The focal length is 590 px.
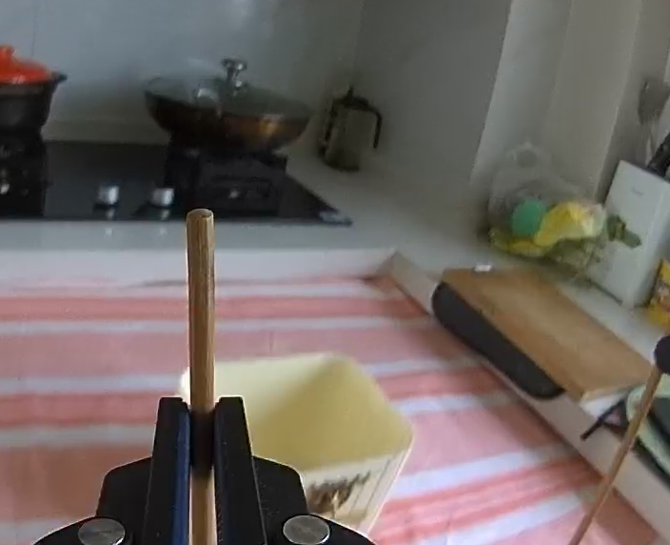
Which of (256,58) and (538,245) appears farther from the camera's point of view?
(256,58)

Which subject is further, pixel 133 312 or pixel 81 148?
pixel 81 148

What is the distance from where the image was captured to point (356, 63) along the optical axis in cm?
144.8

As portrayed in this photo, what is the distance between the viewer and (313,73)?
4.669ft

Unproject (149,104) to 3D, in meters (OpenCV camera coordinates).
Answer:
(-0.324, -0.305, 0.990)

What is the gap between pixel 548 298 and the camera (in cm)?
93.0

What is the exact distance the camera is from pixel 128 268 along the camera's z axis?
2.486ft

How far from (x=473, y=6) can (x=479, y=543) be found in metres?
1.00

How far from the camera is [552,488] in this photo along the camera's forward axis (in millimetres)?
618

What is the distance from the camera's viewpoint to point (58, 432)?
0.49 meters

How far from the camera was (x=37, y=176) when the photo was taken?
0.86 meters

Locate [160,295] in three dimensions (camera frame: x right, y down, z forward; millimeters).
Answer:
(-235, 32, 772)

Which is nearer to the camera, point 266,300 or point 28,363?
point 28,363

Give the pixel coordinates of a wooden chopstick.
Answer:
[200, 321]

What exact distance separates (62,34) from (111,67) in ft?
0.44

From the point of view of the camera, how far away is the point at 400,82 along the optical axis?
4.318ft

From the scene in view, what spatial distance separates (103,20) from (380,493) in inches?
43.58

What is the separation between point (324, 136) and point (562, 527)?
1145 mm
